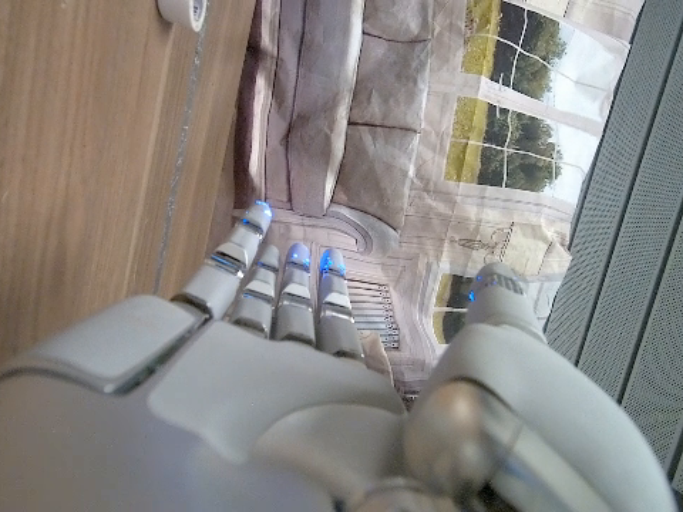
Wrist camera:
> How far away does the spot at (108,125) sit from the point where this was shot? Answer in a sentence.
The spot at (108,125) sits 8.3 inches from the camera.
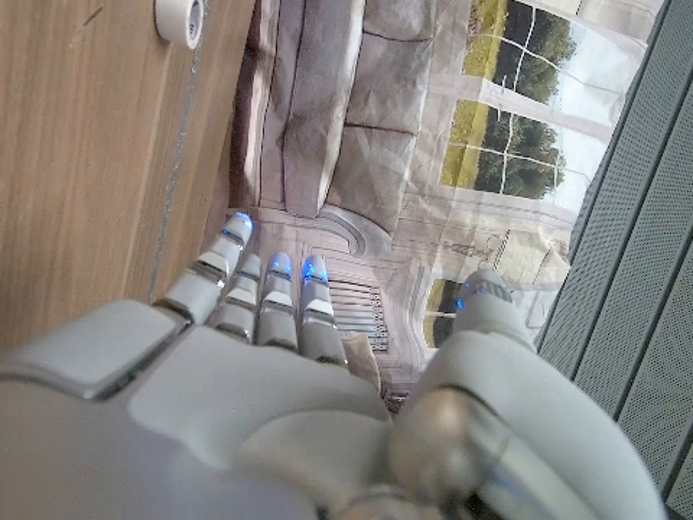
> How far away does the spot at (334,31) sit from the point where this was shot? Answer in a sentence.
The spot at (334,31) sits 25.8 inches from the camera.
